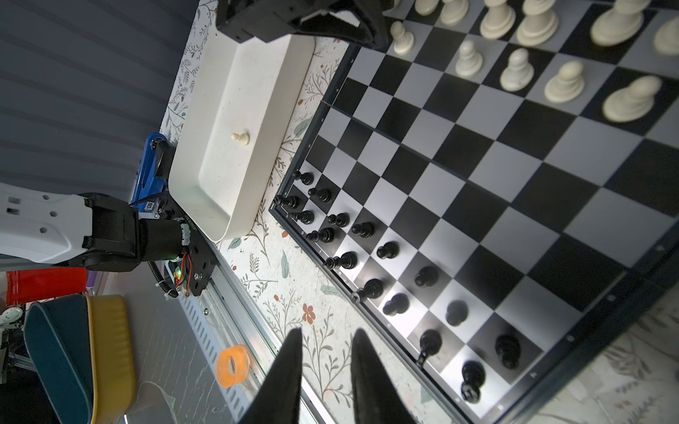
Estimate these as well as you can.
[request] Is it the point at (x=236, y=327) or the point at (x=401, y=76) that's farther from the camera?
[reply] The point at (x=236, y=327).
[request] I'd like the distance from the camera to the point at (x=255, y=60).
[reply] 340 mm.
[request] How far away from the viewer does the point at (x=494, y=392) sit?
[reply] 143 mm.
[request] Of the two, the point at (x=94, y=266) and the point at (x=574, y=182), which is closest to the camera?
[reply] The point at (x=574, y=182).
